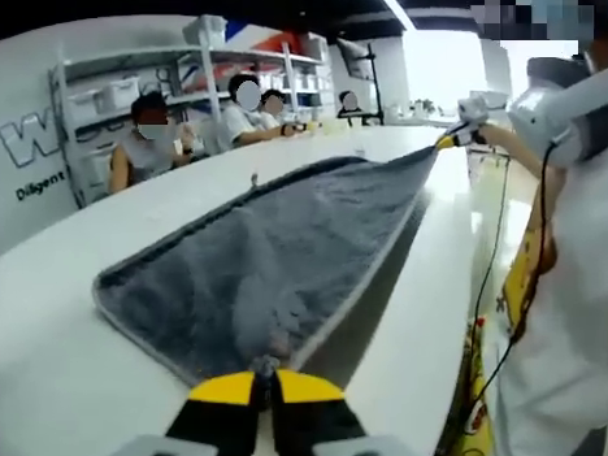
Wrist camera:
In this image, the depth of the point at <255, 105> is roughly 223.7 cm.
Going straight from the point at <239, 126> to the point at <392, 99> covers 486.1 cm.
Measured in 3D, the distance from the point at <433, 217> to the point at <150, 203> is 69.1 cm.
